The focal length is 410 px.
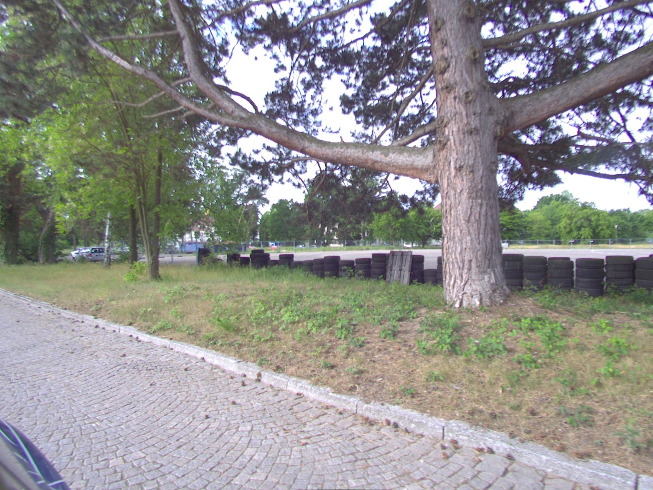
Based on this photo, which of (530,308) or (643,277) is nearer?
(530,308)

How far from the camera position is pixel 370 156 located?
7.74 m

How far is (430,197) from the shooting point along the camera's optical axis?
12184 mm

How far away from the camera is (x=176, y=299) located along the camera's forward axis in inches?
370

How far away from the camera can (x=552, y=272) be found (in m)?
10.4

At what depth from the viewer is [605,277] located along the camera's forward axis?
966 centimetres

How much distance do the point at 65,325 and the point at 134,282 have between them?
494cm

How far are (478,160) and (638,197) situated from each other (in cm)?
490

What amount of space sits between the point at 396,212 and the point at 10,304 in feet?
38.0

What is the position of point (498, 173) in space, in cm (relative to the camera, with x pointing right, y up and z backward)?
(254, 102, -588)

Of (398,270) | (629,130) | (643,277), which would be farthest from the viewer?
(398,270)

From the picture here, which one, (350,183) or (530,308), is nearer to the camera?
(530,308)

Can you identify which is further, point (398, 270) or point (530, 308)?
point (398, 270)

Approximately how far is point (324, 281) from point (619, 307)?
8.17 m

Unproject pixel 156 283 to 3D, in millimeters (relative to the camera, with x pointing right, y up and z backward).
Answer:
(-5294, -1181, -12974)

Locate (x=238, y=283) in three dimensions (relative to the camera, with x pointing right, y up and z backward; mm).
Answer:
(-2642, -1130, -12445)

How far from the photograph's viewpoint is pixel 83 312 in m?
9.39

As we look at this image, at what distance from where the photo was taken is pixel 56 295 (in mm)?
12073

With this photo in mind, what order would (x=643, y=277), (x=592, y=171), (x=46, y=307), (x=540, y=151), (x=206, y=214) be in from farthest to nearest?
(x=206, y=214)
(x=46, y=307)
(x=643, y=277)
(x=592, y=171)
(x=540, y=151)

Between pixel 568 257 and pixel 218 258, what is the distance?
12.8 metres

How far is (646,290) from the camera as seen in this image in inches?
317

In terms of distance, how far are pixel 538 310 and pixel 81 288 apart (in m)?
12.0

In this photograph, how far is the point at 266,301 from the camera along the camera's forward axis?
8.74 meters
